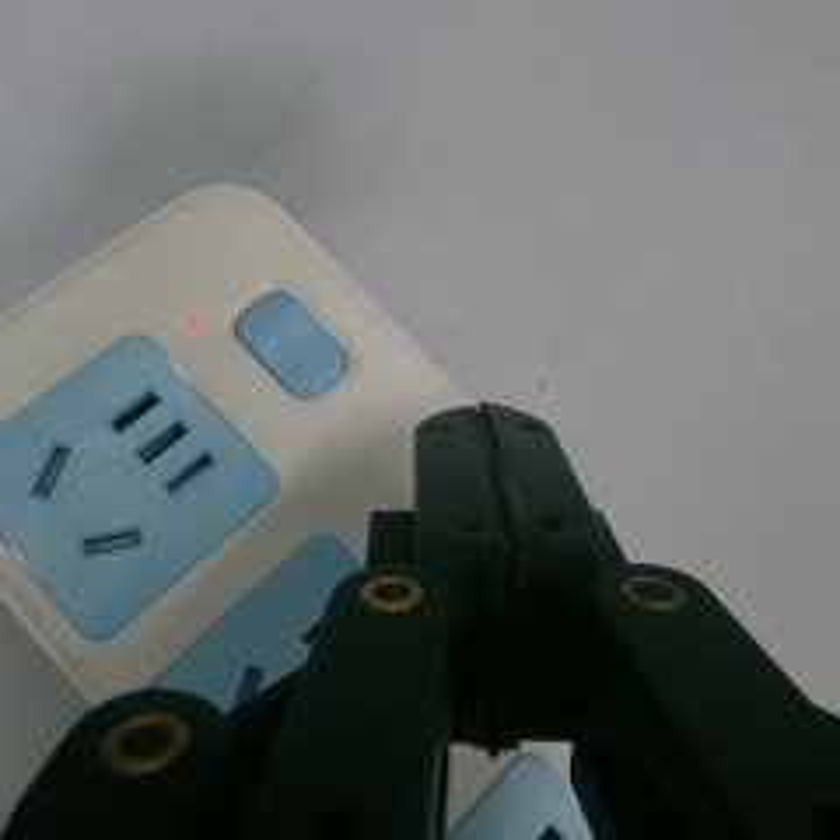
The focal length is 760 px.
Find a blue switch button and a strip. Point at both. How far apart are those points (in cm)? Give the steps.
Blue switch button: pixel (288, 341), depth ≈ 12.1 cm
Strip: pixel (232, 236), depth ≈ 12.6 cm
Gap in the image plane ≈ 2.1 cm
Depth gap = 12.6 - 12.1 = 0.5 cm
Total distance = sqrt(gap in the image plane^2 + depth gap^2) = sqrt(2.1^2 + 0.5^2) = 2.2 cm
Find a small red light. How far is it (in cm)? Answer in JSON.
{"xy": [194, 323], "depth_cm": 11.9}
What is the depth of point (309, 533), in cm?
11.1
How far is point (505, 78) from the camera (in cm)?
18.2
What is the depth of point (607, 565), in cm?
7.9
